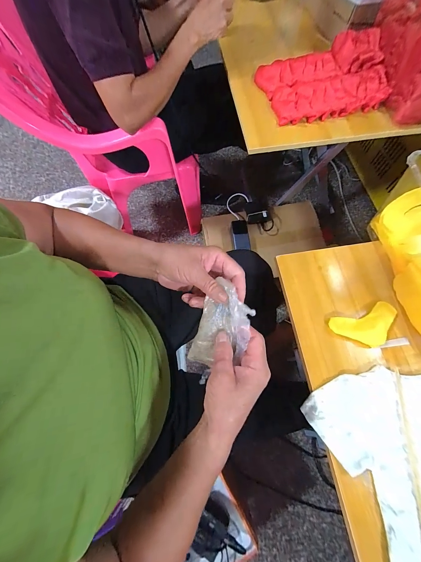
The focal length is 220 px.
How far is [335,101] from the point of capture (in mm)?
479

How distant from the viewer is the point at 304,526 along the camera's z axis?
65.9cm

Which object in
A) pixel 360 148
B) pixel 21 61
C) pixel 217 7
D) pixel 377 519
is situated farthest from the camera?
pixel 360 148

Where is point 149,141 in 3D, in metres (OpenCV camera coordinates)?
(-0.159, -0.365, 0.591)

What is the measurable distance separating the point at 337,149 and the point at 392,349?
614 millimetres

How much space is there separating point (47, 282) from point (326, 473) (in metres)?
0.911

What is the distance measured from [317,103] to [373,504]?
691 millimetres

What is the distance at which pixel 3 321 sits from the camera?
0.173m

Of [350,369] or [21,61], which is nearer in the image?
[350,369]

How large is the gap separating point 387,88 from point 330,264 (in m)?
0.410

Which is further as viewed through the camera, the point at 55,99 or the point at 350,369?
the point at 55,99

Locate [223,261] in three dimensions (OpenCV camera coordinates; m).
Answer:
(0.017, -0.024, 0.278)

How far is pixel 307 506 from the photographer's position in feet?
2.204

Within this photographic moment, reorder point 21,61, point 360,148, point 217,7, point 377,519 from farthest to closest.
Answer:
point 360,148 → point 21,61 → point 217,7 → point 377,519

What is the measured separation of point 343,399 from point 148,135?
69.1 cm

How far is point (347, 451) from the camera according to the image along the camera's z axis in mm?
311

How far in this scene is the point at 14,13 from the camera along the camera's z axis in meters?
0.575

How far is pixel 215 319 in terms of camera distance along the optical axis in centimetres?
28.1

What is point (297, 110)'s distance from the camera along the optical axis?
0.483 metres

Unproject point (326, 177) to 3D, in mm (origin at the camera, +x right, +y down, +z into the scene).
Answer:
(562, -502, 1087)

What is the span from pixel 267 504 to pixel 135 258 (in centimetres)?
84.9

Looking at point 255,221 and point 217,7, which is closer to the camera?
point 217,7

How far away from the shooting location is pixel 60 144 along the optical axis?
560 mm
